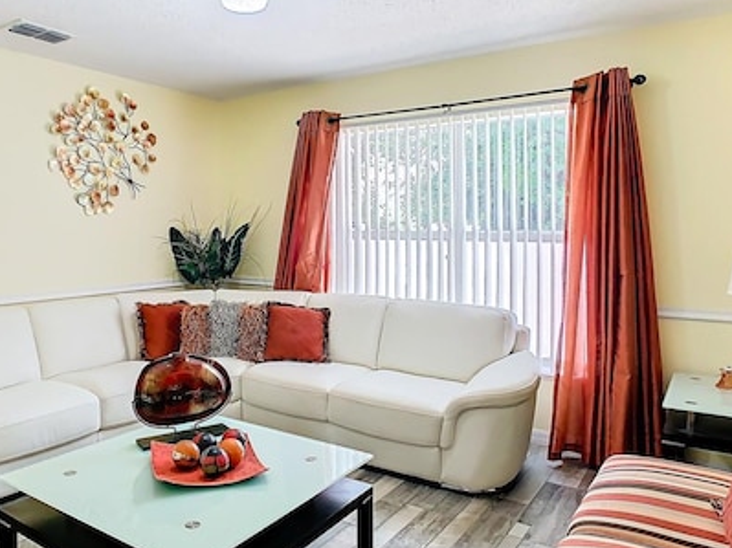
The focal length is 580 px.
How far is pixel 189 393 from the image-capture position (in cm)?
237

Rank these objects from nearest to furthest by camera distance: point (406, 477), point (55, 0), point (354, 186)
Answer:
point (55, 0)
point (406, 477)
point (354, 186)

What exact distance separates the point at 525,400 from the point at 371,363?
1.04m

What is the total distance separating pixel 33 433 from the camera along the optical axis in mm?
2644

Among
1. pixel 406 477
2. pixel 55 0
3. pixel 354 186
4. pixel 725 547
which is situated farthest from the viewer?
pixel 354 186

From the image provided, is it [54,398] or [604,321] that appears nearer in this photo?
[54,398]

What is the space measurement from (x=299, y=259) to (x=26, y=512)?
260 cm

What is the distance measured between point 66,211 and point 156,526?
265 centimetres

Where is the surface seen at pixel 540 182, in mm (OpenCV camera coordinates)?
(1039, -571, 3706)

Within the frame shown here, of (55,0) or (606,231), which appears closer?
(55,0)

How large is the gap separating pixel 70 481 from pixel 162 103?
3.18m

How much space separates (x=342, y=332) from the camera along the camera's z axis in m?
3.87

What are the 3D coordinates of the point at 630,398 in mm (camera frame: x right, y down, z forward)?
(1355, 641, 3337)

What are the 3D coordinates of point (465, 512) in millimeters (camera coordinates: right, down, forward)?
(436, 1093, 2864)

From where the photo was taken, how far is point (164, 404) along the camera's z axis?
91.6 inches

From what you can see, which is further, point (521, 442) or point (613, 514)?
point (521, 442)

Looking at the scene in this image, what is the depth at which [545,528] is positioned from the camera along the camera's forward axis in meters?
2.76

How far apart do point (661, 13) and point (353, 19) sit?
160 centimetres

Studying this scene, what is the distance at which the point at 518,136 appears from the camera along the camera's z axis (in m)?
3.76

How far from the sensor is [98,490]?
6.67ft

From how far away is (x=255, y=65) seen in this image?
389 cm

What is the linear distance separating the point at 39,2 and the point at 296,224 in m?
2.26

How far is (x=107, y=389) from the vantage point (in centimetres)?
311
